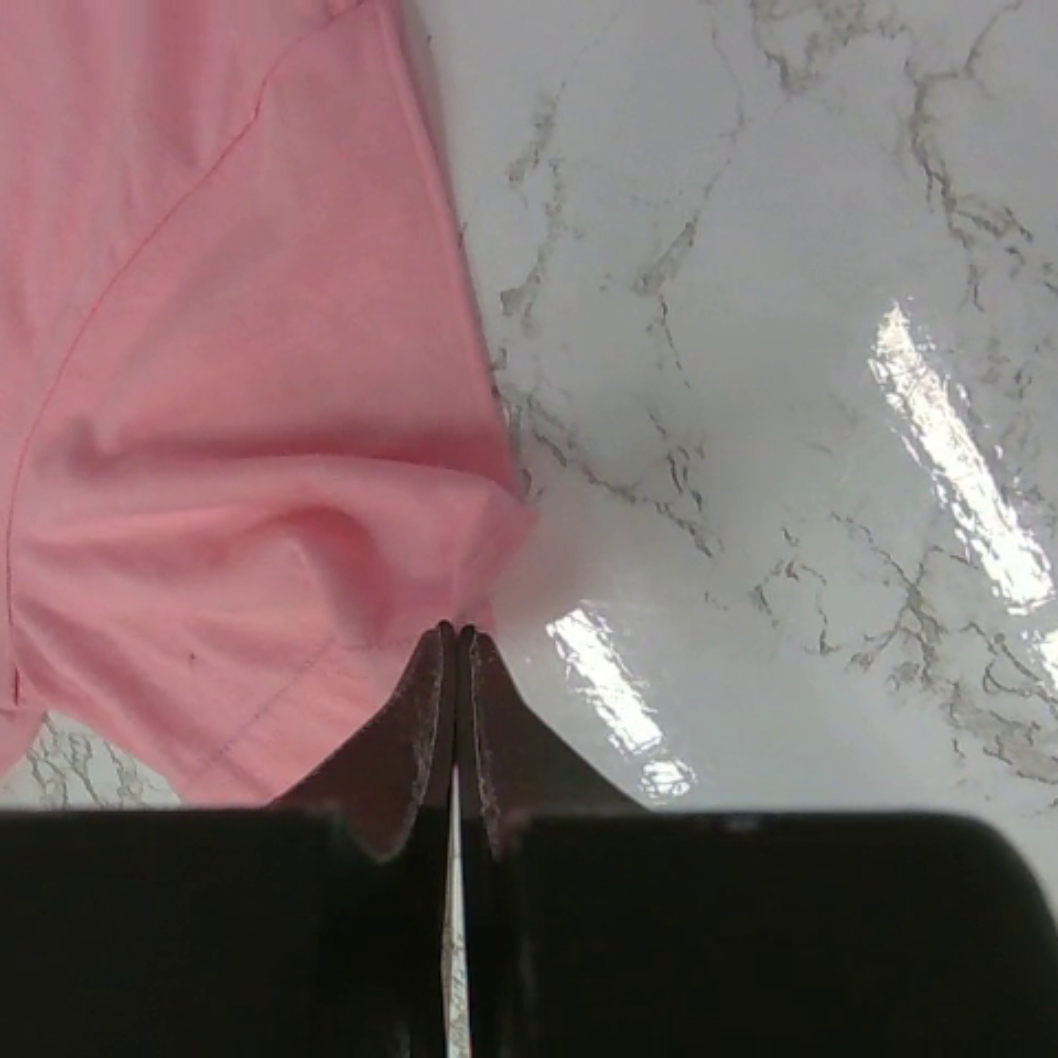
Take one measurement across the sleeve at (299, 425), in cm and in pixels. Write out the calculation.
Physical size ≈ 11.2 cm
Edges: (110, 282), (495, 574)
Size in the image = sqrt((495 - 110)^2 + (574 - 282)^2) = 483 px
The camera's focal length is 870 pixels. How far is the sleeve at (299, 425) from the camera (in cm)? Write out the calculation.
Distance from the camera = focal length * physical size / size in the image = 870 * 11.2 / 483 = 20.2 cm
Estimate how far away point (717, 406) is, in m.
0.167
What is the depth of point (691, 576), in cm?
17.8
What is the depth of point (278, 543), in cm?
19.8
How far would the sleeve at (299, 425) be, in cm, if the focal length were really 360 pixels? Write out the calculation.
Distance from the camera = focal length * physical size / size in the image = 360 * 11.2 / 483 = 8.3 cm
